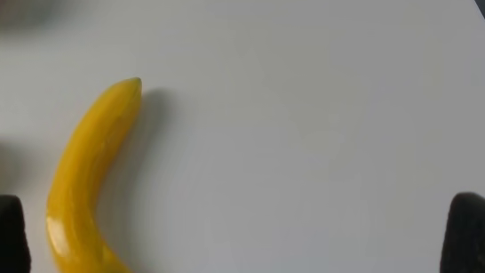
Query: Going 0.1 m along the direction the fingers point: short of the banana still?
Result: yes
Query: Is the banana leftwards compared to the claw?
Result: yes
